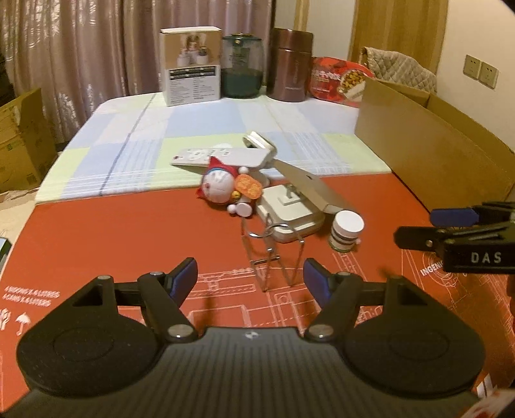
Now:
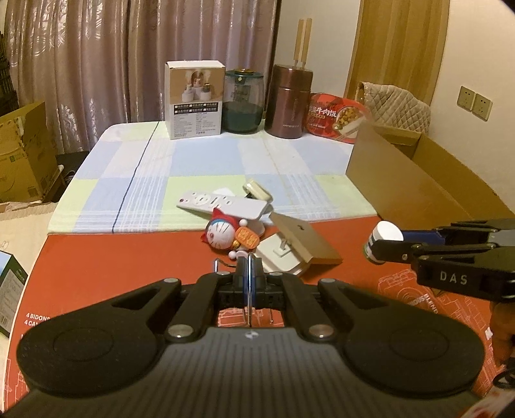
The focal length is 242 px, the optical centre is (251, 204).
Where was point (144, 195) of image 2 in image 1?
[137, 156]
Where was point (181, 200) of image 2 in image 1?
[175, 157]
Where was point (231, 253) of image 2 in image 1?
[230, 207]
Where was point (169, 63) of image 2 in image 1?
[163, 30]
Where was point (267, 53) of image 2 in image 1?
[266, 27]
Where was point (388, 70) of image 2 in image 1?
[391, 37]
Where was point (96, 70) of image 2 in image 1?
[93, 56]
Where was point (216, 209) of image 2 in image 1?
[212, 158]
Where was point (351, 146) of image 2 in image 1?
[358, 109]
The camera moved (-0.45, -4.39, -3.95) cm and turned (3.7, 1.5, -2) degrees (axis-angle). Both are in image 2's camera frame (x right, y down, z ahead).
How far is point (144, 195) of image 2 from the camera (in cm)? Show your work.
In image 1: (137, 156)
Lens distortion: too large to triangulate
Depth ≈ 38.8 cm
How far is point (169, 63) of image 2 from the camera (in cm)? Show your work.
In image 1: (163, 30)
Lens distortion: too large to triangulate
Depth ≈ 47.8 cm
